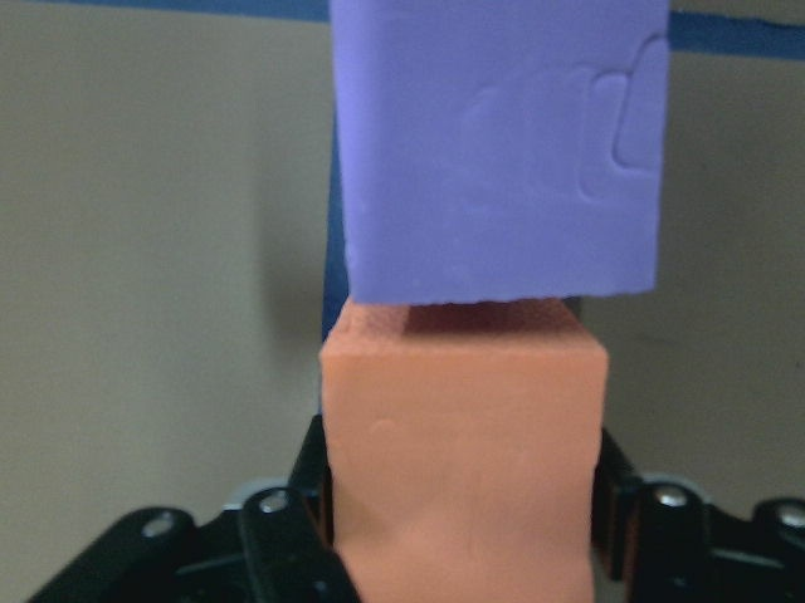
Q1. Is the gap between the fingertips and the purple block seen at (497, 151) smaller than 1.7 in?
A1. No

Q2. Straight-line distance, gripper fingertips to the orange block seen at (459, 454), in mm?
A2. 37 mm

